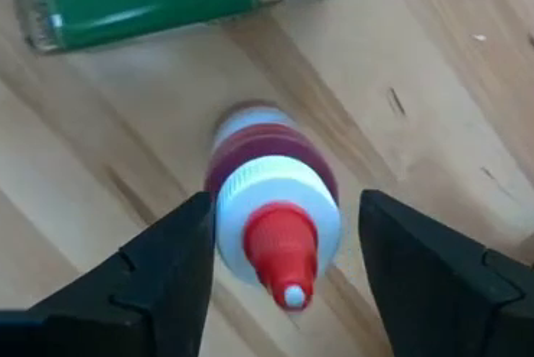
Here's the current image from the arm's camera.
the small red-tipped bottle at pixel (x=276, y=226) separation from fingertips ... 1.5cm
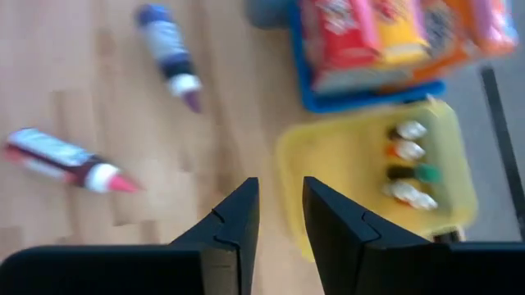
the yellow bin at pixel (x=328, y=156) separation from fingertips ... 21.7cm
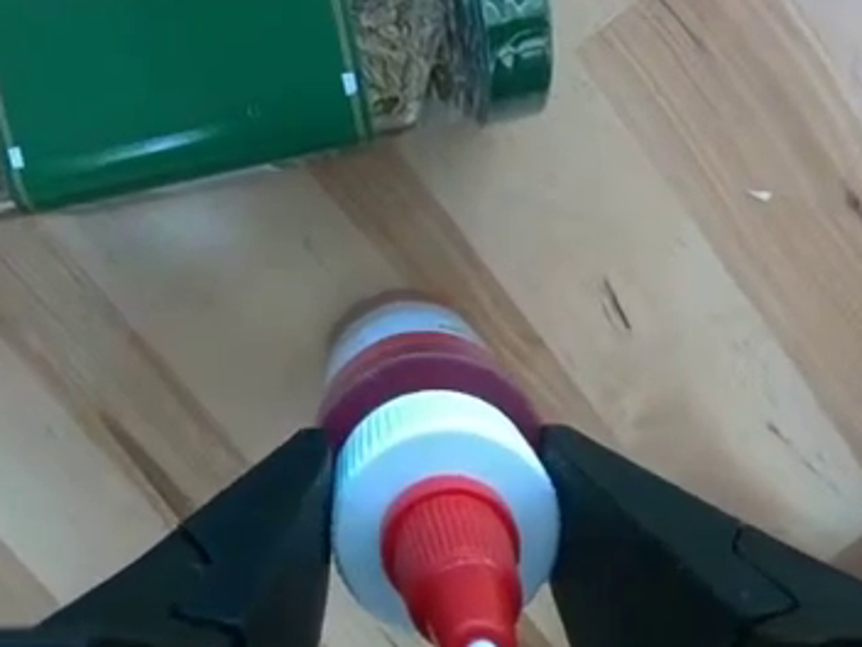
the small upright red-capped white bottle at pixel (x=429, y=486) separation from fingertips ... 2.0cm
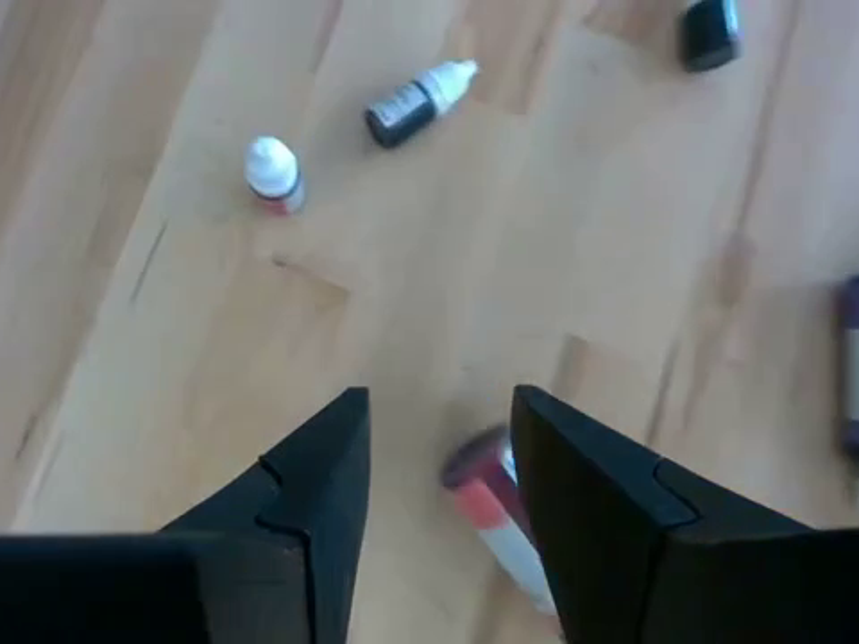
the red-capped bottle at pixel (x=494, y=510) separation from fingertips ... 9.7cm
